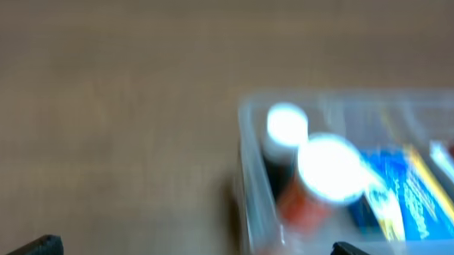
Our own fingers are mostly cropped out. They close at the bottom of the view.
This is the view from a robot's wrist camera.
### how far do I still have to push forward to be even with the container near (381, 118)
18.0 cm

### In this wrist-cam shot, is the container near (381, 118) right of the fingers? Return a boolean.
True

